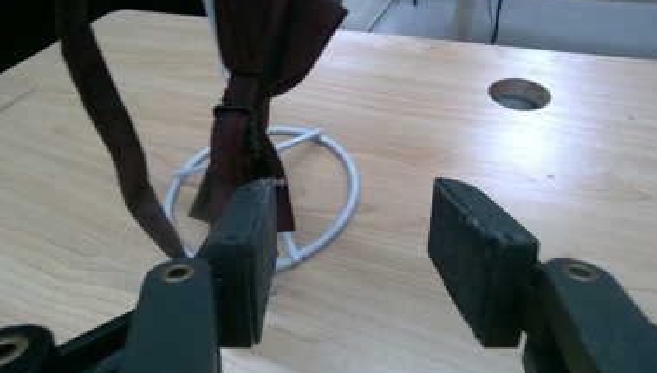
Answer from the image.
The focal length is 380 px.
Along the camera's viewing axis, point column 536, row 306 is 69 millimeters out.
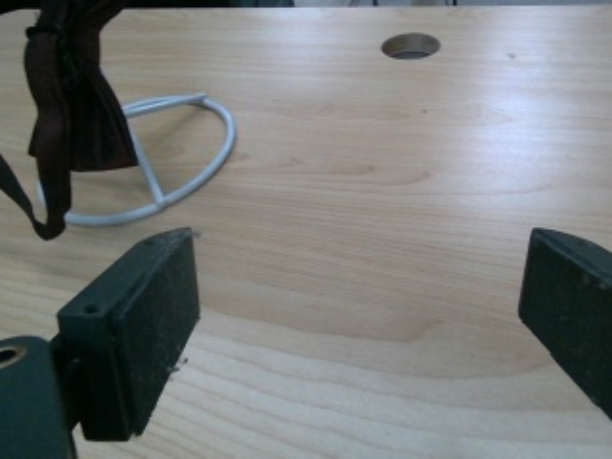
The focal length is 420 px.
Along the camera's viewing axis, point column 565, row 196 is 213 millimeters out.
